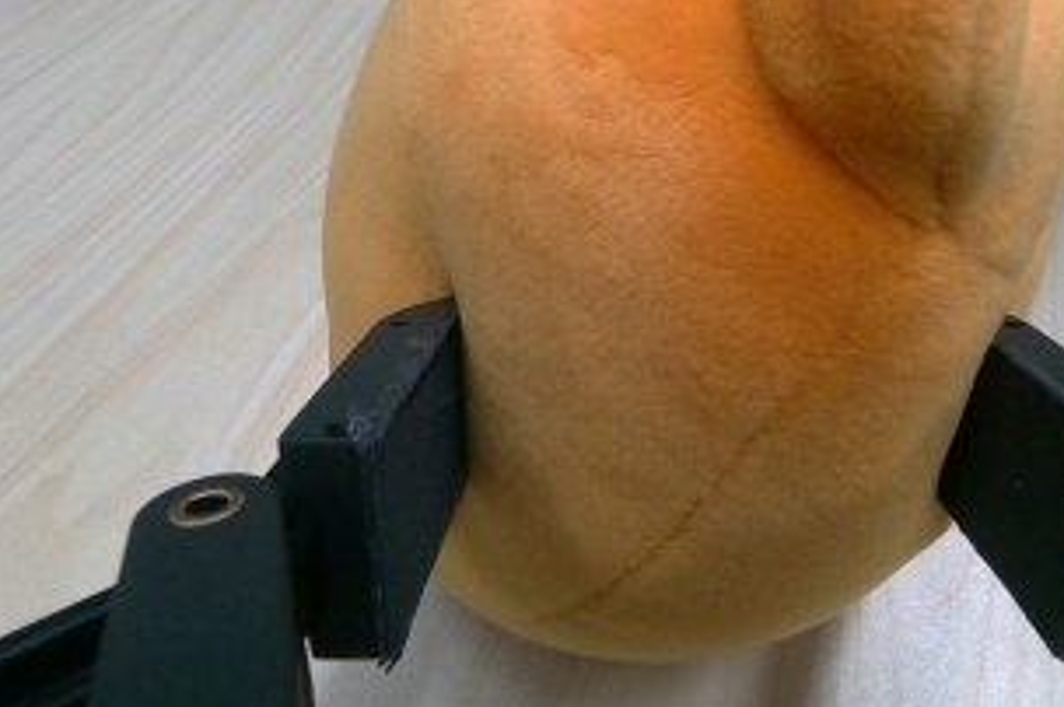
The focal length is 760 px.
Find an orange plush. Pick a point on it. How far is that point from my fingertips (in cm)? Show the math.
Where the fingertips would meet: at (691, 351), depth ~ 11.4 cm
Orange plush: at (705, 141), depth ~ 6.9 cm
Ahead = object depth - fingertip depth = 6.9 - 11.4 = -4.5 cm
Right of the fingertips ~ -0.2 cm
Down from the fingertips ~ -2.2 cm
Straight-line distance = sqrt(ahead**2 + right**2 + down**2) = sqrt((-4.5)**2 + (-0.2)**2 + (-2.2)**2) = 5.0 cm
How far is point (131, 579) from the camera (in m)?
0.055
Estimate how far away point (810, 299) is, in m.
0.070
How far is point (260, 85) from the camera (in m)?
0.277
